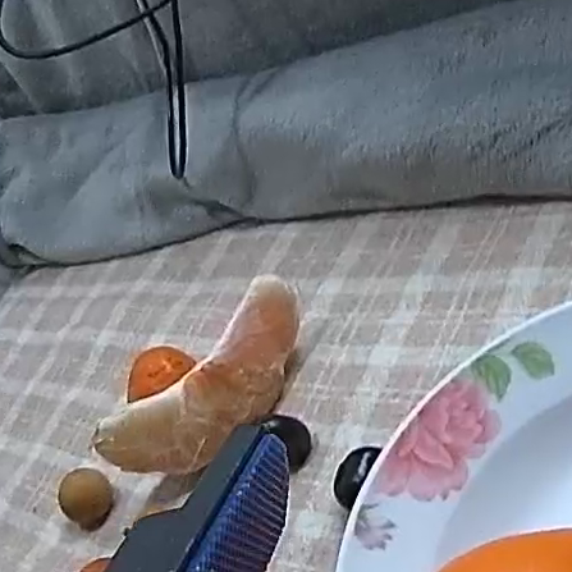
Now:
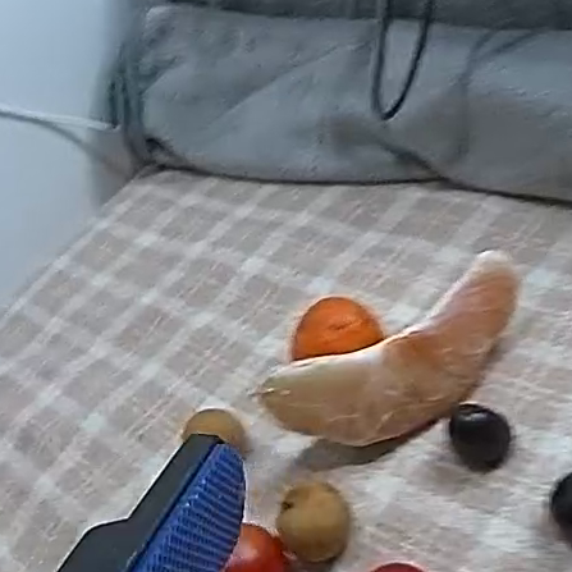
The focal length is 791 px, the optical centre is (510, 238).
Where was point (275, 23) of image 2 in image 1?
[89, 114]
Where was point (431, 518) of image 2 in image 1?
hidden
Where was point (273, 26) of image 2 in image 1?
[87, 117]
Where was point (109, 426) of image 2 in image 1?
[10, 507]
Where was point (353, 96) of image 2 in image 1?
[156, 163]
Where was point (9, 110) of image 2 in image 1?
out of view
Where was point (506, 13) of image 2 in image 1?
[265, 54]
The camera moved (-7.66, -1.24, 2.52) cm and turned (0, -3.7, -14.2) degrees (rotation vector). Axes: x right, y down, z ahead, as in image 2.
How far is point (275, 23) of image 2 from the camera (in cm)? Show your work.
Match in image 1: (89, 114)
Lens distortion: too large to triangulate
Depth ≈ 45.6 cm
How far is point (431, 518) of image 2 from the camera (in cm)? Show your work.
Match in image 1: hidden, so can't triangulate
Depth ≈ 25.9 cm
